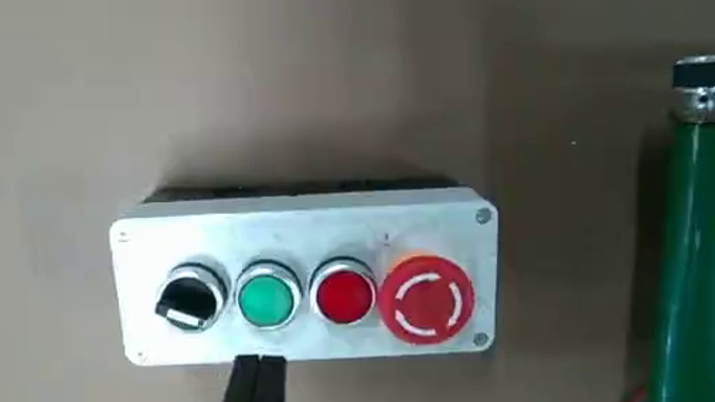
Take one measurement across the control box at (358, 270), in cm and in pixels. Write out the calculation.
Physical size: about 16.8 cm
Edges: (115, 279), (495, 265)
Size in pixels = sqrt((495 - 115)^2 + (279 - 265)^2) = 380 px
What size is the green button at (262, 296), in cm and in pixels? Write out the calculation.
Physical size: about 2.3 cm
Edges: (248, 282), (285, 319)
Size in pixels = sqrt((285 - 248)^2 + (319 - 282)^2) = 52 px
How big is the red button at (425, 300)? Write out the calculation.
Physical size: about 3.8 cm
Edges: (378, 300), (473, 300)
Size in pixels = 473 - 378 = 95 px
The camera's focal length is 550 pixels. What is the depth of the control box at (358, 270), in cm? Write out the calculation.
Depth = focal length * physical size / size in pixels = 550 * 16.8 / 380 = 24.3 cm
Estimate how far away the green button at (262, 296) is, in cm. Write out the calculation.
Depth = focal length * physical size / size in pixels = 550 * 2.3 / 52 = 24.3 cm
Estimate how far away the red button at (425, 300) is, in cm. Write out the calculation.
Depth = focal length * physical size / size in pixels = 550 * 3.8 / 95 = 22.0 cm
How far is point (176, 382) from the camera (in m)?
0.332
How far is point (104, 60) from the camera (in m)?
0.289
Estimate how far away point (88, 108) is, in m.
0.296
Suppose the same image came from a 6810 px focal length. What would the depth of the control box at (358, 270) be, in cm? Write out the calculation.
Depth = focal length * physical size / size in pixels = 6810 * 16.8 / 380 = 301.1 cm
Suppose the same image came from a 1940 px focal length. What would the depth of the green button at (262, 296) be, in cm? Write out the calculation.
Depth = focal length * physical size / size in pixels = 1940 * 2.3 / 52 = 85.8 cm
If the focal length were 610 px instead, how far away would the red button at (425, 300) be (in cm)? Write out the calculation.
Depth = focal length * physical size / size in pixels = 610 * 3.8 / 95 = 24.4 cm
